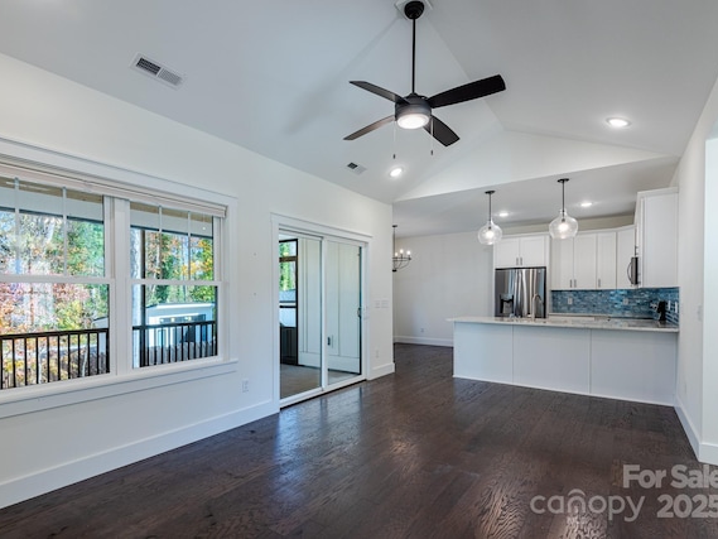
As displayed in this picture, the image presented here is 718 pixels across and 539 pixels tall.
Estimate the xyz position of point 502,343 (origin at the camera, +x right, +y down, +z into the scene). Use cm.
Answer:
(204, 106, 553)

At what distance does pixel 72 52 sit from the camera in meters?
2.48

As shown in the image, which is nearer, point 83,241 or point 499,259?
point 83,241

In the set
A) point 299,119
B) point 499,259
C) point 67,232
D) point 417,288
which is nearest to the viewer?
point 67,232

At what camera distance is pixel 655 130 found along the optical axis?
3.68m

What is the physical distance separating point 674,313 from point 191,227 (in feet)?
19.4

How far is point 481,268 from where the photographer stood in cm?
881

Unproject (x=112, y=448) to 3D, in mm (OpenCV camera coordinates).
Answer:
(-1844, 1341, 2832)

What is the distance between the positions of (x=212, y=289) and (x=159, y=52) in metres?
2.00

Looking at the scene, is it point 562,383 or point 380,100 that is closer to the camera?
point 380,100

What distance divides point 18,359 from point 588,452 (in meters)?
4.34

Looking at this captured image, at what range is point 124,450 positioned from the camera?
2890 mm

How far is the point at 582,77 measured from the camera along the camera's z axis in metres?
3.04

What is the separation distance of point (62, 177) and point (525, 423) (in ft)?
14.8

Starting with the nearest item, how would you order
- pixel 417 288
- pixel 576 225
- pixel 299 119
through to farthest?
1. pixel 299 119
2. pixel 576 225
3. pixel 417 288

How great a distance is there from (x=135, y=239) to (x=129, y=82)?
1.19 metres

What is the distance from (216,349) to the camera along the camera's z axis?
146 inches

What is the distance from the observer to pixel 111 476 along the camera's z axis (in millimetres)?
2730

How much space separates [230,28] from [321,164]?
2.04 metres

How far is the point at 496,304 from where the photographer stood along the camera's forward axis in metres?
8.11

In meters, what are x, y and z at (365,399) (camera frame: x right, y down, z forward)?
(0.07, 1.60, 4.73)

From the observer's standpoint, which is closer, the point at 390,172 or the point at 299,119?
the point at 299,119

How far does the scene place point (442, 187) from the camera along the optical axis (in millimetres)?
5627
